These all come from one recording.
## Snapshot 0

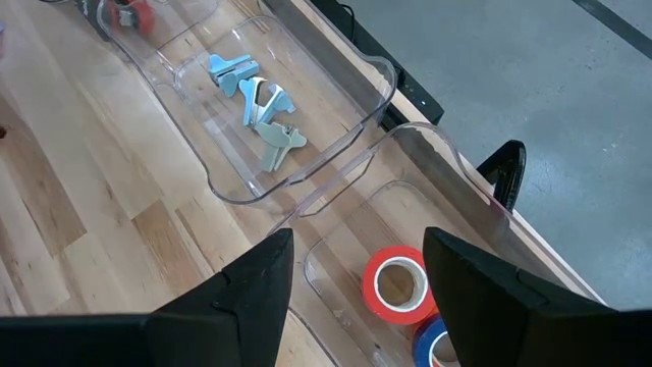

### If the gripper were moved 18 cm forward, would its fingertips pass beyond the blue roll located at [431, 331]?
Yep.

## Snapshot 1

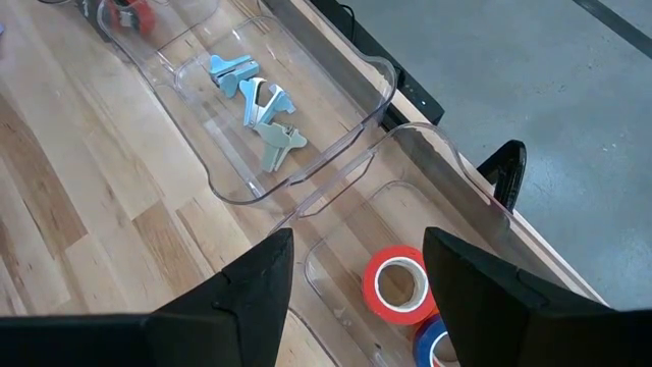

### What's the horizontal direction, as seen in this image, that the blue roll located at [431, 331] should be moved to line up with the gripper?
Left.

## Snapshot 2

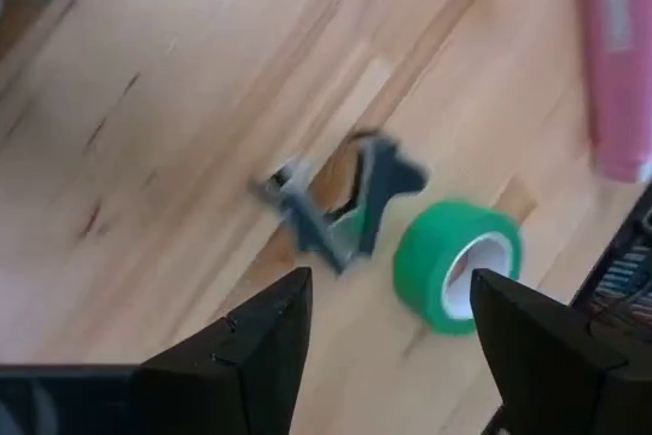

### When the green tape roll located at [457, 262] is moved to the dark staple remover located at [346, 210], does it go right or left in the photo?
Left.

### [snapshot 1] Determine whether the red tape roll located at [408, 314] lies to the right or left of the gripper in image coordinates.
Right.

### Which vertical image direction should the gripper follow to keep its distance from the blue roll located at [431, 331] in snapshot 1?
Up.

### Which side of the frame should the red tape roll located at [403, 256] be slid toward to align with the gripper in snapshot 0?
Left.

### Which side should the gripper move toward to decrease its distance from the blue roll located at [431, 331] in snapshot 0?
Right.

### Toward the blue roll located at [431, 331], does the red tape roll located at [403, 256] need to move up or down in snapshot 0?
Down.

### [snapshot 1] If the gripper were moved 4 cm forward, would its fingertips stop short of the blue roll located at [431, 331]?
Yep.

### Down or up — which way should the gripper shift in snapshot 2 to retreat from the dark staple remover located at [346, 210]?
Down.

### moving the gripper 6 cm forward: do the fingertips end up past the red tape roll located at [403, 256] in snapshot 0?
Nope.

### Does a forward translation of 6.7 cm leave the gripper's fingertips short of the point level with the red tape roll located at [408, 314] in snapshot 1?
Yep.

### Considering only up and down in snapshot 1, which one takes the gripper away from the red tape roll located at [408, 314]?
Up.

